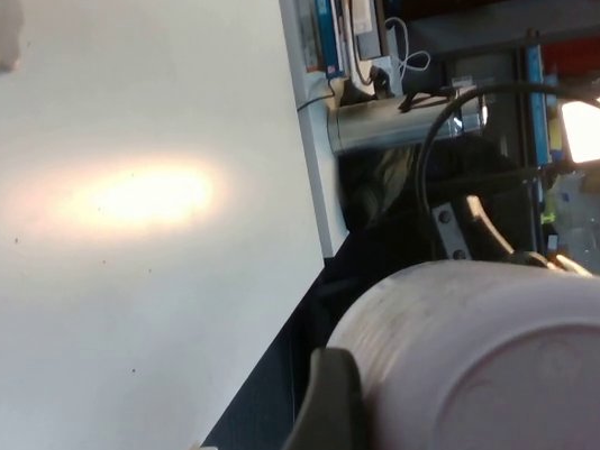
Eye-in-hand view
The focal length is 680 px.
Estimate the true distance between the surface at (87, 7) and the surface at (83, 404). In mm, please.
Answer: 257 millimetres.
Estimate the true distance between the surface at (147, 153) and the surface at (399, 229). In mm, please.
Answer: 1252 millimetres.
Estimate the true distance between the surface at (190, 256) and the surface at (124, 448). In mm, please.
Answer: 177 millimetres.
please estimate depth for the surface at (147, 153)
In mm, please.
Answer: 516 millimetres.
